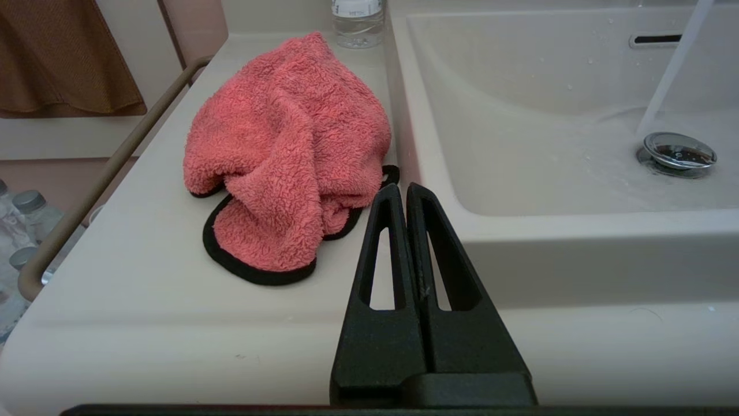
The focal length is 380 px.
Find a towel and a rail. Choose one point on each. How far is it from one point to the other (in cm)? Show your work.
Towel: at (288, 145), depth ≈ 21.0 cm
Rail: at (104, 179), depth ≈ 32.2 cm
Gap in the image plane ≈ 18.5 cm
Depth gap = 32.2 - 21.0 = 11.2 cm
Total distance = sqrt(gap in the image plane^2 + depth gap^2) = sqrt(18.5^2 + 11.2^2) = 21.6 cm
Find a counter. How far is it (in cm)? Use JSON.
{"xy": [145, 301], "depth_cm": 20.8}
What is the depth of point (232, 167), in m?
0.23
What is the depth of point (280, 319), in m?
0.20
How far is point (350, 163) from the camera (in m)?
0.23
